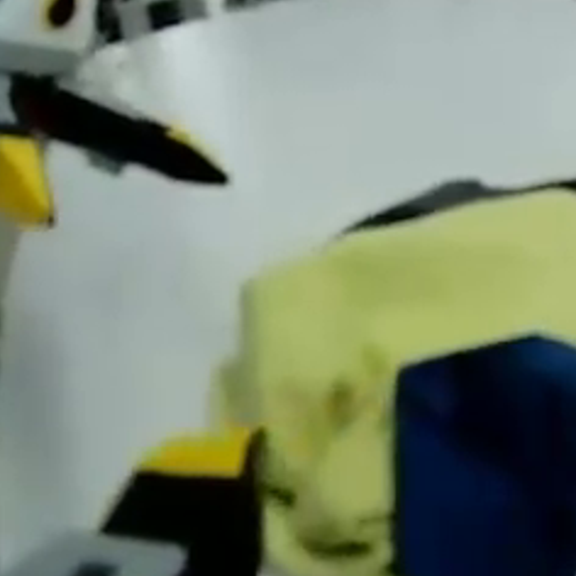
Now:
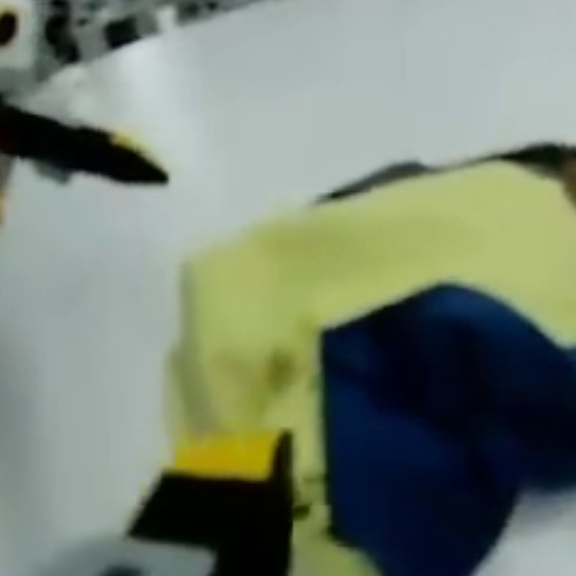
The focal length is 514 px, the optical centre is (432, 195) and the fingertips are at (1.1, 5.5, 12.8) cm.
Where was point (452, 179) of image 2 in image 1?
[516, 205]
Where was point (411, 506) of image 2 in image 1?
[482, 553]
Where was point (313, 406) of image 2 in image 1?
[383, 446]
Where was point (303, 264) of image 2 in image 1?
[370, 289]
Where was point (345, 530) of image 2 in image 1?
[407, 571]
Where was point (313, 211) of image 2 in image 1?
[380, 231]
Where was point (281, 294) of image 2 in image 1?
[346, 319]
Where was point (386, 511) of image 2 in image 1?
[450, 553]
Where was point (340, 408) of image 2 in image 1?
[413, 450]
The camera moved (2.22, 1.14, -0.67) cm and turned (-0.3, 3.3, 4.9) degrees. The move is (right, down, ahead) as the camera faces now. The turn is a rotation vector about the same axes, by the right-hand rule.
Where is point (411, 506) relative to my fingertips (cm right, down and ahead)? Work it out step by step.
In image 1: (482, 553)
Lens distortion: too large to triangulate
Depth by eye ≈ 13.4 cm
Right of the camera ≈ -0.6 cm
Down from the camera ≈ 9.4 cm
From the fingertips = (right, down, depth) − fingertips = (-0.6, 9.4, 13.4) − (1.1, 5.5, 12.8) = (-1.7, 3.9, 0.6) cm
If I closed now, would that point be between the fingertips? no
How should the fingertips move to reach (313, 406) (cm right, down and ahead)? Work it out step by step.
In image 1: (383, 446)
Lens distortion: too large to triangulate
Depth by eye ≈ 15.9 cm
Right of the camera ≈ -4.0 cm
Down from the camera ≈ 7.1 cm
From the fingertips = (right, down, depth) − fingertips = (-4.0, 7.1, 15.9) − (1.1, 5.5, 12.8) = (-5.1, 1.6, 3.1) cm
If I closed now, would that point be between the fingertips? no
